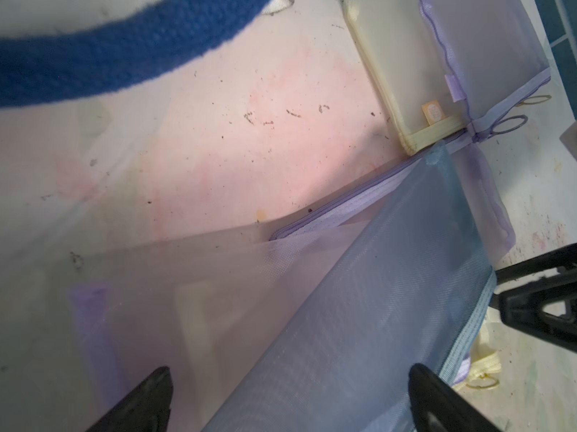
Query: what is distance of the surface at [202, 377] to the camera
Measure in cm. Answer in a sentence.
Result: The z-distance from the camera to the surface at [202, 377] is 10.9 centimeters.
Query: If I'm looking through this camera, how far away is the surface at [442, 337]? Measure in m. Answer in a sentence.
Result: The surface at [442, 337] lies at roughly 0.164 meters from the camera.
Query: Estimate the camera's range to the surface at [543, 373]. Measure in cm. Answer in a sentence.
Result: The surface at [543, 373] lies at roughly 23.5 centimeters from the camera.
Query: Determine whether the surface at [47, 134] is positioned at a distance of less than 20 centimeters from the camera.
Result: yes
